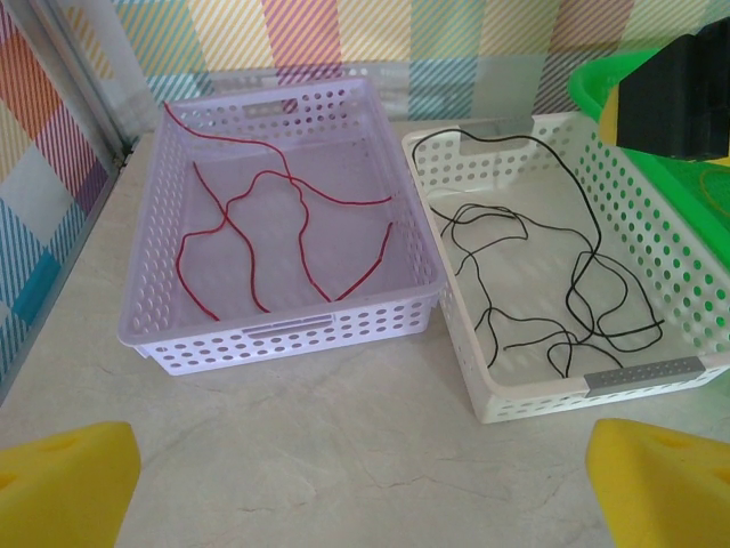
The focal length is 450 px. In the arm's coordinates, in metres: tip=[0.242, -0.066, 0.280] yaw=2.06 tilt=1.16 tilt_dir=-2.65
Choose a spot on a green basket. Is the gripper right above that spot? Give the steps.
Green basket: pixel (675, 177)
Going straight down, the gripper lands: below the picture
Offset right in the picture ≈ 0.270 m
Offset up in the picture ≈ 0.274 m
Picture right, in the arm's axes = (cos(yaw), sin(yaw)) = (cos(2.06), sin(2.06)) = (-0.470, 0.883)
Picture up, in the arm's axes = (-sin(yaw), cos(yaw)) = (-0.883, -0.470)
Move = offset right * picture right + offset up * picture up = 0.270 * (-0.470, 0.883) + 0.274 * (-0.883, -0.470) = (-0.369, 0.110) m
Goal = tip + move = (0.242, -0.066) + (-0.369, 0.110) = (-0.127, 0.044) m
Length of the move = sqrt((-0.369)^2 + 0.110^2) = 0.385 m
Lined up (within 0.02 m)? 0.385 >= 0.02, so no
